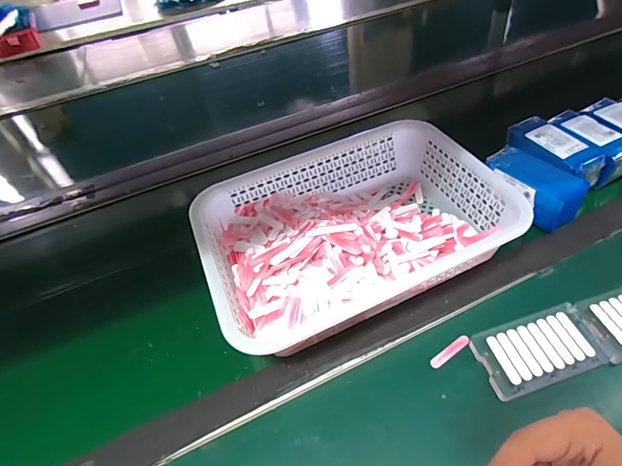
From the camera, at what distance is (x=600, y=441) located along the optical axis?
0.209m

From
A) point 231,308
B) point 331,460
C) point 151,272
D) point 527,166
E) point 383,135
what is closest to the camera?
point 331,460

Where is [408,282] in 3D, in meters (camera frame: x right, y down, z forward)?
(0.110, 0.055, 0.423)

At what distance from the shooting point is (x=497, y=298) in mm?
426

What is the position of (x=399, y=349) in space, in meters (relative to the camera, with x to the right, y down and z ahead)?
(0.096, 0.125, 0.404)

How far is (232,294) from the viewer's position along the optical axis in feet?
1.408

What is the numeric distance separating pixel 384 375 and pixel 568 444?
0.194 meters

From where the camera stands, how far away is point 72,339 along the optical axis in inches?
26.00

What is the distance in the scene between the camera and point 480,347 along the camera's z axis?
38.1cm

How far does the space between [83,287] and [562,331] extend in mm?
720

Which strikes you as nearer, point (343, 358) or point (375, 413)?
point (375, 413)

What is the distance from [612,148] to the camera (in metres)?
0.495

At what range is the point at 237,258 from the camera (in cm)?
48.6

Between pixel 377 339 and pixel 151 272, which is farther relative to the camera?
pixel 151 272

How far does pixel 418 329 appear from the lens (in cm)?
41.6

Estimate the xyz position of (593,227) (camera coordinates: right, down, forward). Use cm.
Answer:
(37.2, -0.7, 47.0)

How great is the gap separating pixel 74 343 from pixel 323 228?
464 millimetres

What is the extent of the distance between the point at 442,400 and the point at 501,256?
0.200 metres

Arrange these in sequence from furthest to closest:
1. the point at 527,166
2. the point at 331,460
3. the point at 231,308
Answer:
the point at 527,166 > the point at 231,308 > the point at 331,460

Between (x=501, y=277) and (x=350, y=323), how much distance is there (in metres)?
0.192

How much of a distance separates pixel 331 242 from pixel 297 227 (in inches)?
2.21

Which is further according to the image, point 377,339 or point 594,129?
point 594,129

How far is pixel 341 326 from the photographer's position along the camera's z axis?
0.422 meters
